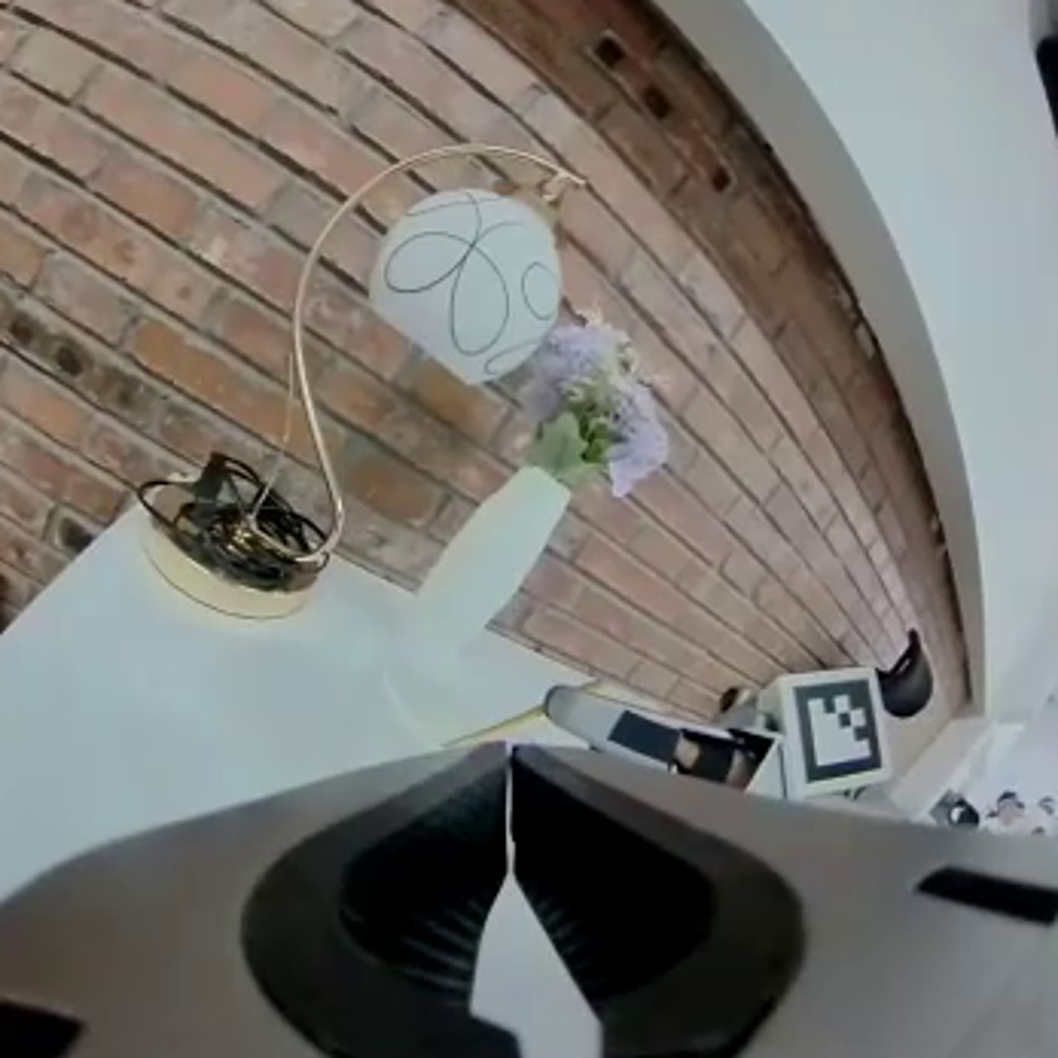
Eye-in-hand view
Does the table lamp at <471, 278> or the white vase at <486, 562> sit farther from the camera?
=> The white vase
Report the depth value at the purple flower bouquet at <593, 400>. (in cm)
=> 33.9 cm
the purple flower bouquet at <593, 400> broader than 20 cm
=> Nope
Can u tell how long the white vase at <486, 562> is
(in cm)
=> 19.4 cm
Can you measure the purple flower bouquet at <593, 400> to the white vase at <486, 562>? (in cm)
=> 16.4 cm
